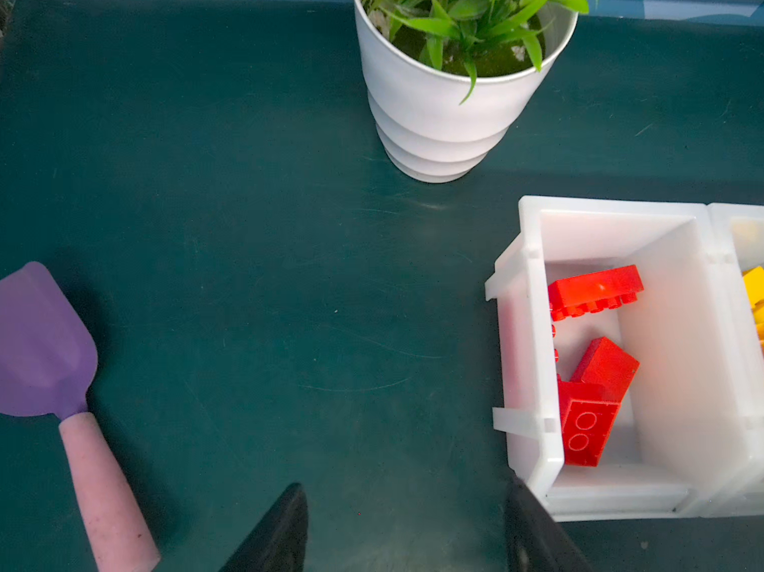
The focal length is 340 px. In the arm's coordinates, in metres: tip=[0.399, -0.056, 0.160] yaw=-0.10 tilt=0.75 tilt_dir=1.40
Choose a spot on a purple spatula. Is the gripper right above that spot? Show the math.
Purple spatula: pixel (14, 340)
Spot straight below the gripper: (383, 439)
Offset right in the picture ≈ -0.242 m
Offset up in the picture ≈ 0.061 m
Picture right, in the arm's axes = (cos(yaw), sin(yaw)) = (cos(-0.10), sin(-0.10)) = (0.995, -0.100)
Picture up, in the arm's axes = (-sin(yaw), cos(yaw)) = (0.100, 0.995)
Move = offset right * picture right + offset up * picture up = -0.242 * (0.995, -0.100) + 0.061 * (0.100, 0.995) = (-0.235, 0.085) m
New position = tip + move = (0.399, -0.056) + (-0.235, 0.085) = (0.164, 0.029) m
Distance to move = sqrt((-0.235)^2 + 0.085^2) = 0.250 m
Lined up (within 0.02 m)? 0.250 >= 0.02, so no
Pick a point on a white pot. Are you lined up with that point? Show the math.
White pot: pixel (437, 135)
Spot straight below the gripper: (383, 439)
Offset right in the picture ≈ 0.030 m
Offset up in the picture ≈ 0.178 m
Picture right, in the arm's axes = (cos(yaw), sin(yaw)) = (cos(-0.10), sin(-0.10)) = (0.995, -0.100)
Picture up, in the arm's axes = (-sin(yaw), cos(yaw)) = (0.100, 0.995)
Move = offset right * picture right + offset up * picture up = 0.030 * (0.995, -0.100) + 0.178 * (0.100, 0.995) = (0.048, 0.174) m
New position = tip + move = (0.399, -0.056) + (0.048, 0.174) = (0.447, 0.118) m
Distance to move = sqrt(0.048^2 + 0.174^2) = 0.180 m
Lined up (within 0.02 m)? 0.180 >= 0.02, so no
